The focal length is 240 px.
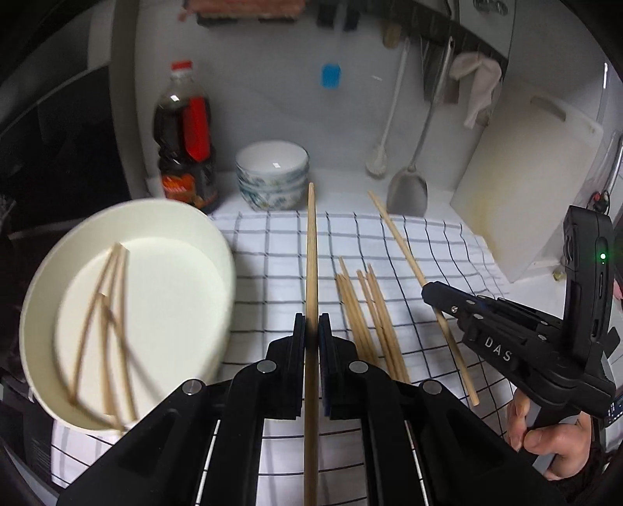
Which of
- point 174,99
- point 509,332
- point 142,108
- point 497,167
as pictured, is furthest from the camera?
point 497,167

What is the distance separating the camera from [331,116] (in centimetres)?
37.7

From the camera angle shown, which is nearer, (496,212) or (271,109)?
(271,109)

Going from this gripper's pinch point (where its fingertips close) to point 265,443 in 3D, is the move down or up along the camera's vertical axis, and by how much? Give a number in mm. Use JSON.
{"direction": "down", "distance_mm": 133}

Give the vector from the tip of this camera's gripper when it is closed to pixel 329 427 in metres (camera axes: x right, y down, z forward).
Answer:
(0.017, 0.127, 0.059)

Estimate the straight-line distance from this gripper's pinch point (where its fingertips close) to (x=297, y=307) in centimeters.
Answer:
15.5

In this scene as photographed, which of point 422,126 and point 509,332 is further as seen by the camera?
point 422,126

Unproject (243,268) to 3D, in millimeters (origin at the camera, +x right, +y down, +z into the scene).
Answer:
(-91, 11, 309)

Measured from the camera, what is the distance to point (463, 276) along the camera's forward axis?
357 millimetres

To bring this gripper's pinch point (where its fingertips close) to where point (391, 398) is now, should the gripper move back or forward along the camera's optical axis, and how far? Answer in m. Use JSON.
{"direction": "back", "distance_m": 0.070}

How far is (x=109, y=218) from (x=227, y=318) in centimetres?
25.2

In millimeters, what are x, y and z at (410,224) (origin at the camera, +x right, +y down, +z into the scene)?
(179, -64, 403)

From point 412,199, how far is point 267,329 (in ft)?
1.134

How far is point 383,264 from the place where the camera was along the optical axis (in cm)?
35.5

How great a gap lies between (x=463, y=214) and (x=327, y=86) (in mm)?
440

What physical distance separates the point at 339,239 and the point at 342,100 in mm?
253

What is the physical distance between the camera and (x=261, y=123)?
0.371 meters

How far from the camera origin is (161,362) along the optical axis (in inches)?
7.39

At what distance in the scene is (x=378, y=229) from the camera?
387 mm

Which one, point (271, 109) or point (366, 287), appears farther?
point (271, 109)

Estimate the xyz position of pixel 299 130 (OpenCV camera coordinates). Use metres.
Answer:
(-0.023, -0.238, 0.392)

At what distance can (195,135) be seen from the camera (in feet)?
0.902

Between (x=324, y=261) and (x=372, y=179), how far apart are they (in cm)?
25.0

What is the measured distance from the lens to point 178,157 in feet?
0.959

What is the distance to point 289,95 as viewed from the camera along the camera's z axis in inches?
13.35

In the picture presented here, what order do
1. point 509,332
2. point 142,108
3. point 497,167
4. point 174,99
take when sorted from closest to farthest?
point 509,332 → point 174,99 → point 142,108 → point 497,167

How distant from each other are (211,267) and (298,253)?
4.90 inches
